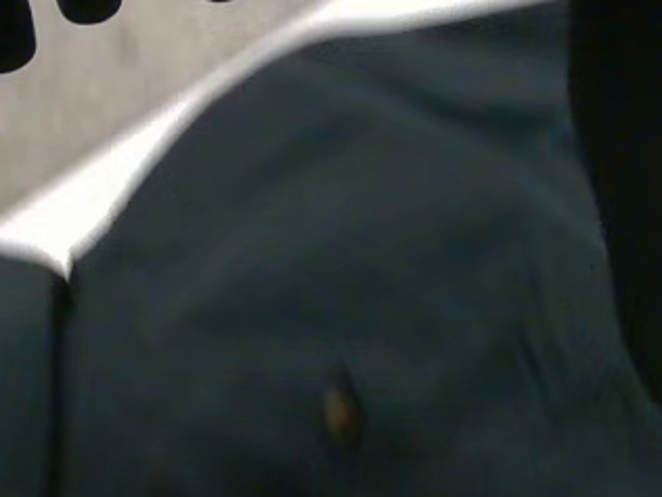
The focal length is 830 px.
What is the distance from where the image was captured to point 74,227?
60.2 centimetres

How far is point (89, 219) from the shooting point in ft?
1.992

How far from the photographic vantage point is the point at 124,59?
2.591 feet

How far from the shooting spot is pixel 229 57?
2.829 ft

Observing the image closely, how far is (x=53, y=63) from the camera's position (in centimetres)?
74.7

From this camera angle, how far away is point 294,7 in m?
0.902

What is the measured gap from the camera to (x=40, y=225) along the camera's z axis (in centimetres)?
65.2
